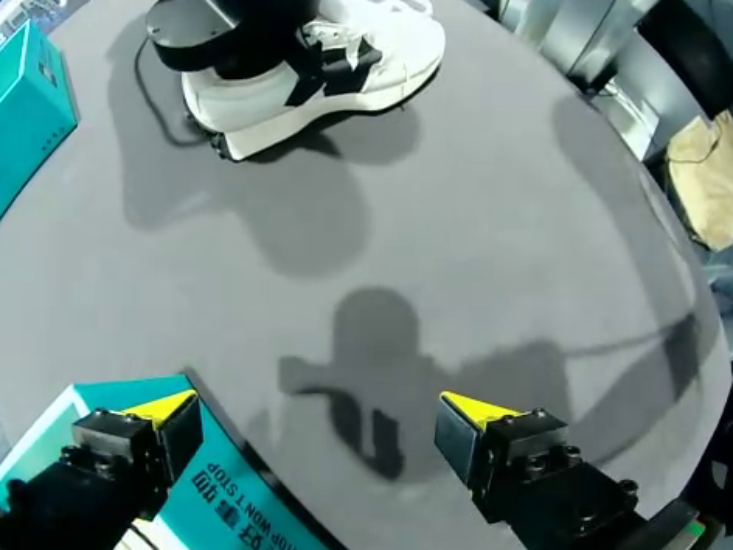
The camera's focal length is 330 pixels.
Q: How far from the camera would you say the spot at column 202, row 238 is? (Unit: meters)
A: Approx. 0.281 meters.
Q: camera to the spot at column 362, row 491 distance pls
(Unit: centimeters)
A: Approx. 24.3 centimeters.
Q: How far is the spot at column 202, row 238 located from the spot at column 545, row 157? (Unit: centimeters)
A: Approx. 37.9 centimeters.
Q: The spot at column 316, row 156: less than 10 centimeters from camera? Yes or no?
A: No.
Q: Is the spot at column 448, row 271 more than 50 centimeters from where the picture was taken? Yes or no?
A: No.
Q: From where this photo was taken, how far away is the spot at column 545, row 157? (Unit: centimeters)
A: Approx. 32.3 centimeters.
